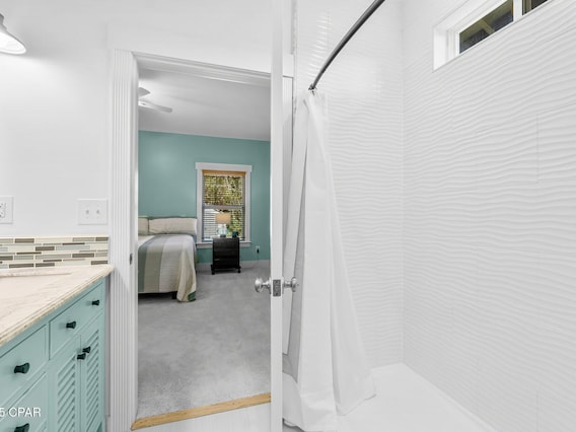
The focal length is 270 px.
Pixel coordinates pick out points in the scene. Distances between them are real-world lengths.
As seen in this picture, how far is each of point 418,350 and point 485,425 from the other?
1.57ft

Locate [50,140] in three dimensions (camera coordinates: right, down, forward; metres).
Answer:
(-1.22, -0.39, 1.39)

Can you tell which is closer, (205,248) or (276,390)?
(276,390)

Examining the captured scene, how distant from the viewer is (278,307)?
1.06 m

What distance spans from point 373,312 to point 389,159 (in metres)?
1.06

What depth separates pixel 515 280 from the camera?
1.20 m

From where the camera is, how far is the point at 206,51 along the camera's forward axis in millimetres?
1533

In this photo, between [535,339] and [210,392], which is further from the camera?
[210,392]

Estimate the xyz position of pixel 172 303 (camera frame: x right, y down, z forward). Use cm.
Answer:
(-146, 111, 344)

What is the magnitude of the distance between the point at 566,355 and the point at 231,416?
5.29 feet

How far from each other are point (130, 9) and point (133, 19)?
0.05 m

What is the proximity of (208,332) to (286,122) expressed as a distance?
6.98 feet

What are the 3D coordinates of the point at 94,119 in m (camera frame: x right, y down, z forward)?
(-1.01, -0.51, 1.43)

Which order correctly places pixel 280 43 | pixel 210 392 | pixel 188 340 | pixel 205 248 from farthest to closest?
pixel 205 248 → pixel 188 340 → pixel 210 392 → pixel 280 43

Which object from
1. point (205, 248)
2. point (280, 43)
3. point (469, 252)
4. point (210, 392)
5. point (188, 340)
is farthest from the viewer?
point (205, 248)

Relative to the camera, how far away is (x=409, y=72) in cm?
182

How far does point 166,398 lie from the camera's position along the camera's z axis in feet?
5.51

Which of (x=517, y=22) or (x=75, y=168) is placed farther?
(x=75, y=168)

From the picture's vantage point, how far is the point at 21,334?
731 mm

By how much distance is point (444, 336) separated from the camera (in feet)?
5.09

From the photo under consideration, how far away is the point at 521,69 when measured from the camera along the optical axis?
1169mm

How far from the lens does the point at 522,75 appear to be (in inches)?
45.9

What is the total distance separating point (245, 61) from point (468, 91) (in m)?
1.24
